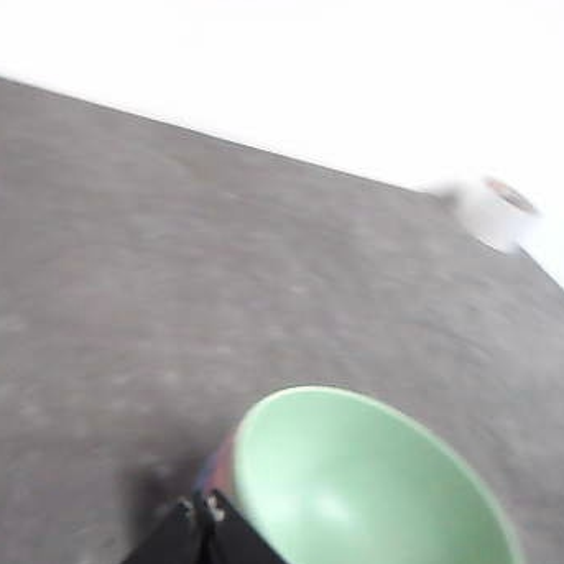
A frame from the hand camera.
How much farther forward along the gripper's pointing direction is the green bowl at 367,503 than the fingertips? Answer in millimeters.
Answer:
I'd say 263 mm.
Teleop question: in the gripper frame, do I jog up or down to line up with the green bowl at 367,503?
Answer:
Move down.
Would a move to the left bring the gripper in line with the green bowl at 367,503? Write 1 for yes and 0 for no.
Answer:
0
